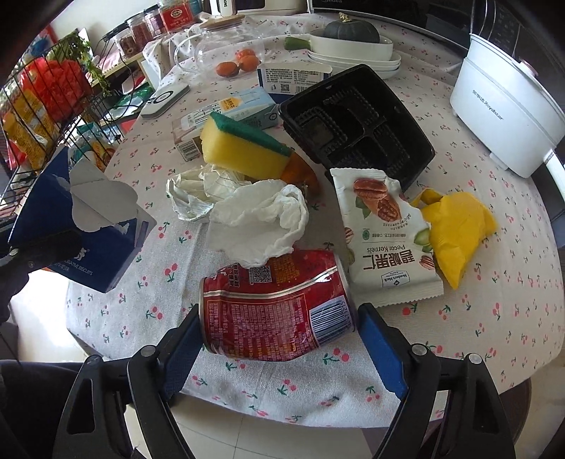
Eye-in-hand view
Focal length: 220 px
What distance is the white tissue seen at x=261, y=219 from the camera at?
Measured from the camera, the white tissue seen at x=261, y=219 is 11.9 cm away.

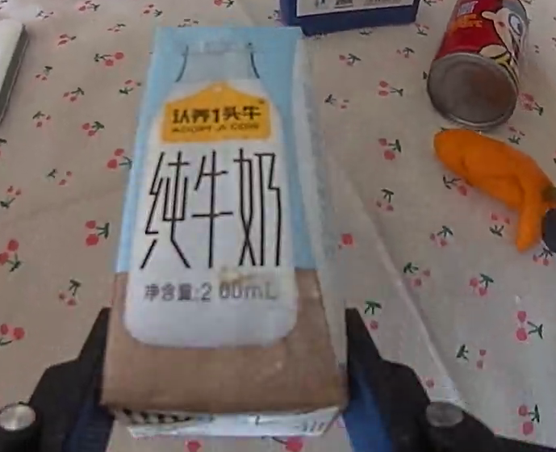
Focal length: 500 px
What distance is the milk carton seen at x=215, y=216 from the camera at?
Measured from the camera, the milk carton seen at x=215, y=216 is 10.6 cm away.

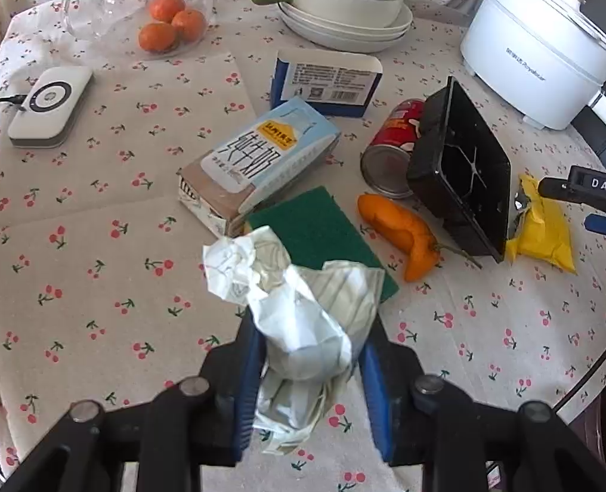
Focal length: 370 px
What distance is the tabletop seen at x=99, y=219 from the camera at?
Measured from the camera, the tabletop seen at x=99, y=219 is 22.5 cm away.

